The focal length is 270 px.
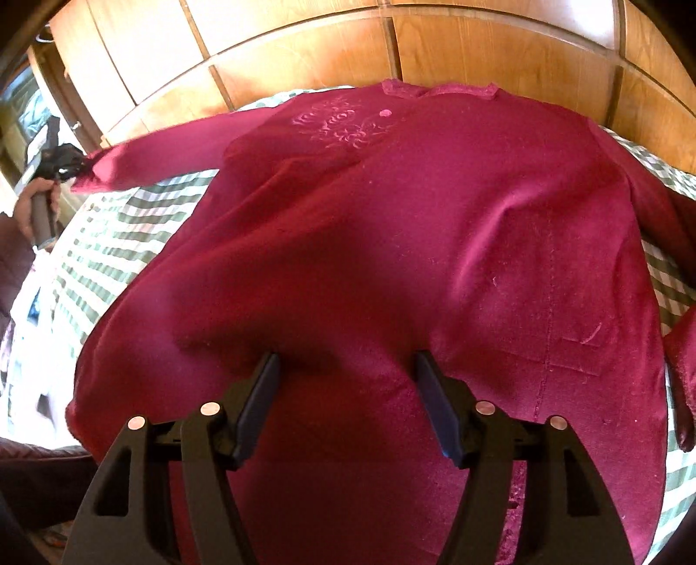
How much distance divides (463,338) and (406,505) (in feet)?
0.262

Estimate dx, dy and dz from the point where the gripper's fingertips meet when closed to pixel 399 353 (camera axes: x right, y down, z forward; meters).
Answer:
(0.022, -0.008, -0.014)

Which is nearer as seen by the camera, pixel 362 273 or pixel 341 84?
pixel 362 273

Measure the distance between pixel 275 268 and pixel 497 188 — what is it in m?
0.144

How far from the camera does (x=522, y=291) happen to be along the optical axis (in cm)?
11.8

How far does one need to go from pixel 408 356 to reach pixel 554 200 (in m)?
0.151

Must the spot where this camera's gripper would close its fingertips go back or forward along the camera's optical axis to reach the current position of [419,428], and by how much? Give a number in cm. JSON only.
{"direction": "back", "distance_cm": 3.1}

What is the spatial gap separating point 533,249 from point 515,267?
0.066 feet

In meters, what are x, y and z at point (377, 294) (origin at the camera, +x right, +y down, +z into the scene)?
(0.015, 0.003, 0.127)

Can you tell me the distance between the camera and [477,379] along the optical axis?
0.104 meters

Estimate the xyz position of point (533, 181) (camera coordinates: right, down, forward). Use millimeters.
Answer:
(129, -74, 142)

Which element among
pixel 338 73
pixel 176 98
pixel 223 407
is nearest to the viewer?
pixel 223 407

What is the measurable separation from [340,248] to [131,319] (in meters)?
0.148

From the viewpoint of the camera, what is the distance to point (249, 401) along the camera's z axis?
0.080 m

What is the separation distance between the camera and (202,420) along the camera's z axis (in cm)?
6.5

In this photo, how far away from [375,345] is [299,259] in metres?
0.059

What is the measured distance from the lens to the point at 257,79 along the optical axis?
397mm

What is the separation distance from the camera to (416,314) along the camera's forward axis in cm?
12.3

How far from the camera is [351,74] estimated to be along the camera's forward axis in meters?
0.357

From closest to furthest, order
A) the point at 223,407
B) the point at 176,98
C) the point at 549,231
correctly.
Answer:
1. the point at 223,407
2. the point at 549,231
3. the point at 176,98

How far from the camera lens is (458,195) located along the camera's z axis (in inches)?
5.67

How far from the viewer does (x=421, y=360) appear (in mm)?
105

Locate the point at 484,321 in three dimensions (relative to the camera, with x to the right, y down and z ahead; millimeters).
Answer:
(66, 16, 116)

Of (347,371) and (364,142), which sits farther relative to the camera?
(364,142)

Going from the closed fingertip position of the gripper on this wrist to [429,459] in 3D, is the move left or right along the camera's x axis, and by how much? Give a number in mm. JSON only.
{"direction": "right", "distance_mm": 33}

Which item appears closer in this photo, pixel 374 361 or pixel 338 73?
pixel 374 361

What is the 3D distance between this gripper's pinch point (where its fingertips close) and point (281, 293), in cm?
4.8
